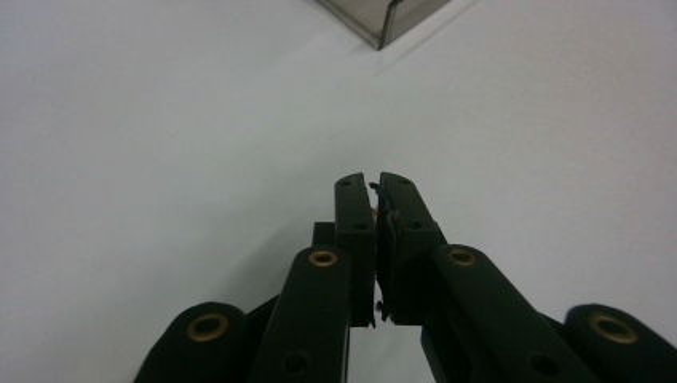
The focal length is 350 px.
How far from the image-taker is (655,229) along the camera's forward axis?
0.529ft

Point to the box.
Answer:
(384, 18)

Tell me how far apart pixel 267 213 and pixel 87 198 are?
3.33 inches

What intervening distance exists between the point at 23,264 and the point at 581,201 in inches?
9.99

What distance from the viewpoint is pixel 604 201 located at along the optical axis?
0.166m

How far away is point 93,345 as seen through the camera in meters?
0.134

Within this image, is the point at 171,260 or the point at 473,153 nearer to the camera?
the point at 171,260

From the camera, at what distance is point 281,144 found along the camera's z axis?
0.575ft

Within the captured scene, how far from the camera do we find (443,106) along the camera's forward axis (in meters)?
0.188

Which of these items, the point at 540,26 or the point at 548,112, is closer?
the point at 548,112

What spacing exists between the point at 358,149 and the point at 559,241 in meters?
0.103

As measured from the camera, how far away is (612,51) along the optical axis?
0.210 m

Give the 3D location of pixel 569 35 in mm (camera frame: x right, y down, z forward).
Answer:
(144, -98, 215)

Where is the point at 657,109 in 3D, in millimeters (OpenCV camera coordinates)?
(177, -46, 192)

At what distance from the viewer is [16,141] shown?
0.172m

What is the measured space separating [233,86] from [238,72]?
0.011 m

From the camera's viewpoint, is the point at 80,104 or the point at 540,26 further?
the point at 540,26

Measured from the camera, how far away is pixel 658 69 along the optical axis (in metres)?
0.205
